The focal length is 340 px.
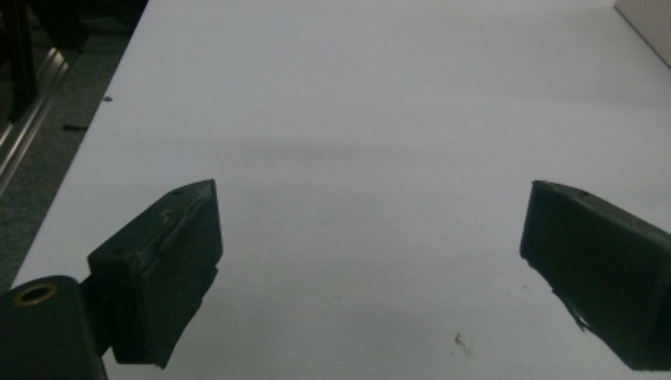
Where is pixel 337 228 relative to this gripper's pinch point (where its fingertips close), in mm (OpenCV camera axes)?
(-9, 9, 31)

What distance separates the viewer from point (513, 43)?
0.787 ft

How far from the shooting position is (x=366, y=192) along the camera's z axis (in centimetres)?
15.6

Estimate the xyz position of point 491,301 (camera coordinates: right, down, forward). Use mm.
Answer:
(61, 43, 133)

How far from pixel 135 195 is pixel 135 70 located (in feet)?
0.27

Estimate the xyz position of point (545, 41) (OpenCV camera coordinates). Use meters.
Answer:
(0.152, -0.107, 0.246)

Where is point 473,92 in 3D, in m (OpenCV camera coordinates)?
(0.083, -0.058, 0.204)

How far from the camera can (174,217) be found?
7.3 cm

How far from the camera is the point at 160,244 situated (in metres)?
0.07

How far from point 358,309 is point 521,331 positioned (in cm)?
6.2

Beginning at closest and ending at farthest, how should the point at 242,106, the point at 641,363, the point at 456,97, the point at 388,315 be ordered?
the point at 641,363 → the point at 388,315 → the point at 242,106 → the point at 456,97

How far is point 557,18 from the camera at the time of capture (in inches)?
10.58

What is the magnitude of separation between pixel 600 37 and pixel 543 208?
266mm

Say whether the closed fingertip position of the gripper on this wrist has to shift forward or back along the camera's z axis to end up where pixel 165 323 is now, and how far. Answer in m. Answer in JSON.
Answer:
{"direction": "back", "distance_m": 0.046}

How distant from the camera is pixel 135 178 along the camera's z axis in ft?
0.48

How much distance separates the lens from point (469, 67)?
0.22m

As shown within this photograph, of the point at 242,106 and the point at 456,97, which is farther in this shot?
the point at 456,97

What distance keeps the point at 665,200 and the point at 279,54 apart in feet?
0.72

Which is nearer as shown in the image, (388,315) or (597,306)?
(597,306)

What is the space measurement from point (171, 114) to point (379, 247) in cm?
12.0

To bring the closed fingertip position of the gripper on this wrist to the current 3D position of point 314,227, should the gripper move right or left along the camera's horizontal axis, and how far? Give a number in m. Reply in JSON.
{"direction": "left", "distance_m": 0.019}

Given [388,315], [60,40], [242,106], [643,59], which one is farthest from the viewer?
[60,40]

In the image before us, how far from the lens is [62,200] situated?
0.456ft

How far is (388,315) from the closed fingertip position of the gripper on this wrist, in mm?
42

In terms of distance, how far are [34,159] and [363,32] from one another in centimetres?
120.0

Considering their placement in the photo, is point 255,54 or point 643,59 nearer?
point 255,54

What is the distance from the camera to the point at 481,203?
0.523 ft
